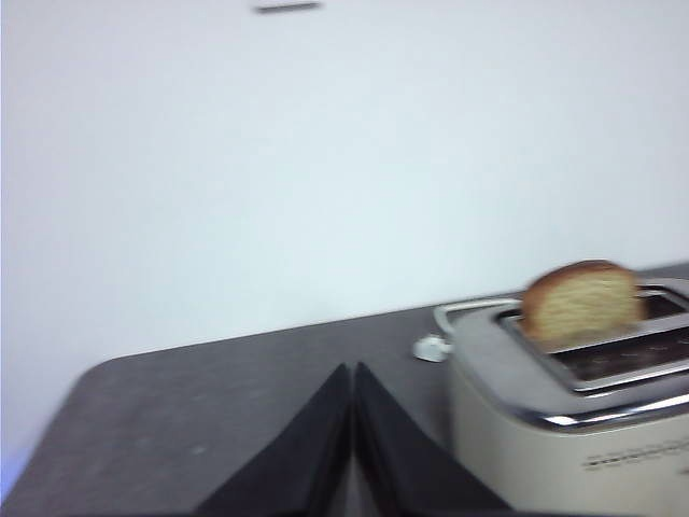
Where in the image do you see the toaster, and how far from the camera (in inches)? (560, 442), 12 inches
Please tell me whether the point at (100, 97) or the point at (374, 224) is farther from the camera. point at (374, 224)
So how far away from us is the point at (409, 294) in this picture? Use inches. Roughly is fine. 33
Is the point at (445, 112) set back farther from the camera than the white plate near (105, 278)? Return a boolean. No white plate in this image.
